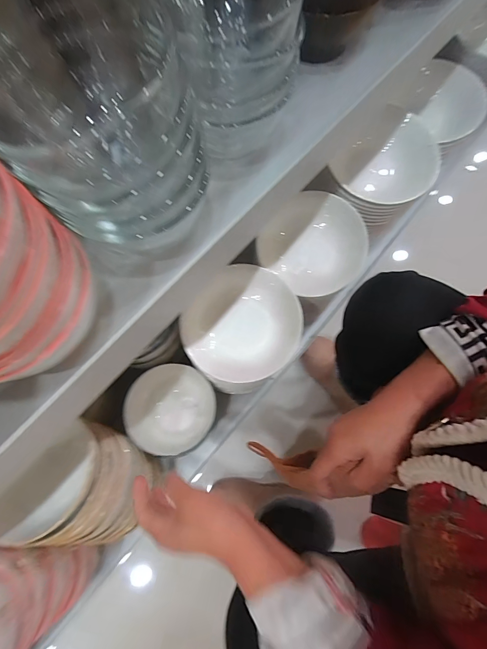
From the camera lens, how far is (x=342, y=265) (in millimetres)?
561

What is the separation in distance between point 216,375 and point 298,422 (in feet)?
1.356

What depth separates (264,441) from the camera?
2.530 ft

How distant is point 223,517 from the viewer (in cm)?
29.8

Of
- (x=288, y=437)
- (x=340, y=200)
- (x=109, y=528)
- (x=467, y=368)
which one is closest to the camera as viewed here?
(x=467, y=368)

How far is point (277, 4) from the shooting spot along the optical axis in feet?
0.878

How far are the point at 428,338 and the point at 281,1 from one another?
0.333 m

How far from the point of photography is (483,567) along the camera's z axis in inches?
7.93

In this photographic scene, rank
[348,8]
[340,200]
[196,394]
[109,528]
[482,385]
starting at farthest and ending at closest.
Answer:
[196,394], [340,200], [109,528], [348,8], [482,385]

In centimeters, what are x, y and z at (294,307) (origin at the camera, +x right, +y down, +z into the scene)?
(7.4, -2.4, 46.6)

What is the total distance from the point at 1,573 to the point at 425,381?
0.489 m

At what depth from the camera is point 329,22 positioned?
1.159 feet

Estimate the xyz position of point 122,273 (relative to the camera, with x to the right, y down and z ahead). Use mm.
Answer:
(-121, -50, 321)

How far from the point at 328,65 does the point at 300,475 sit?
50.1 centimetres

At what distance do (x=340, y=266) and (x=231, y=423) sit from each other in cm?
37.6

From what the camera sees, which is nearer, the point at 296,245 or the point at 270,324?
the point at 270,324

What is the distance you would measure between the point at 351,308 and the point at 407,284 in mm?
81

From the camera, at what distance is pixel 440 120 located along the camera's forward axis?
28.14 inches

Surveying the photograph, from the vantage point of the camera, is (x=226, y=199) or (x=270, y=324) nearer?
(x=226, y=199)

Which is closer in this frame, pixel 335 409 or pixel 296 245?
pixel 296 245

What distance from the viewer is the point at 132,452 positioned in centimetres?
50.4

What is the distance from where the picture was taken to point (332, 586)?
27.0 centimetres

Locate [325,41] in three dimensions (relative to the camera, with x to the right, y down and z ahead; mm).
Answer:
(98, -340, 387)
